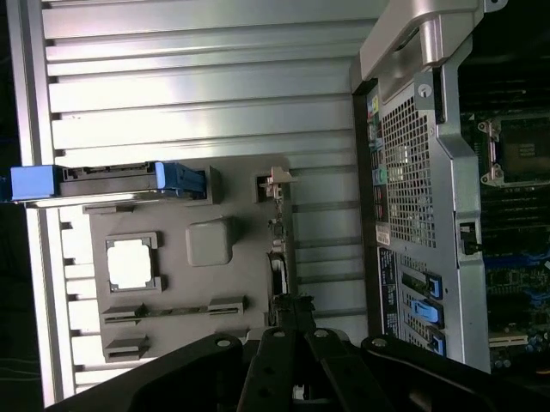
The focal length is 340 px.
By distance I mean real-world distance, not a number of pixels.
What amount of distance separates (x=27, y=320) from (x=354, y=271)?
4.331 feet

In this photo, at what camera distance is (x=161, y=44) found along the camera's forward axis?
1.200ft

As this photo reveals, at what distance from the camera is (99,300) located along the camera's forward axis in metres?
0.363

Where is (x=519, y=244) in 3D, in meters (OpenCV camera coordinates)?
(0.260, 0.036, 0.355)

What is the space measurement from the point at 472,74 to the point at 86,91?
1.352ft

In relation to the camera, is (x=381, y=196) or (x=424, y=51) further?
(x=381, y=196)

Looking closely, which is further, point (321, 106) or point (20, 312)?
point (20, 312)

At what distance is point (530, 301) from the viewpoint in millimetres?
357

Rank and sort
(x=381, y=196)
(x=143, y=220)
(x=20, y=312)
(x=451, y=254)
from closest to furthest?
(x=451, y=254)
(x=381, y=196)
(x=143, y=220)
(x=20, y=312)

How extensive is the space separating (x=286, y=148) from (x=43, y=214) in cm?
27.7

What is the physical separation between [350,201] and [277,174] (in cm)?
15.1

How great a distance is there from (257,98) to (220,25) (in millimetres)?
89

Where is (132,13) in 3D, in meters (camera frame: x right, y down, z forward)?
(-0.154, -0.215, 0.365)

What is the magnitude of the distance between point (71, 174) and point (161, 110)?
176mm

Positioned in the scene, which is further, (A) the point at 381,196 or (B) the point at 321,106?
(B) the point at 321,106

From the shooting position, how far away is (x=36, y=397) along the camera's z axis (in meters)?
1.211

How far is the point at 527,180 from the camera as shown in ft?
1.159

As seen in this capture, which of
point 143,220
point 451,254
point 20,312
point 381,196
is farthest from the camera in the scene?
point 20,312

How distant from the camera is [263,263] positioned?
0.367 metres

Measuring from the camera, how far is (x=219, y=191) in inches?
14.00

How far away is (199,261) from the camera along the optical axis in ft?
0.741

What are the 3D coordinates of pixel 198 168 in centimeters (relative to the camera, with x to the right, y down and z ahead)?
(-7.1, -4.0, 32.2)

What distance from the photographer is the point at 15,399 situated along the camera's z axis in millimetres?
1217
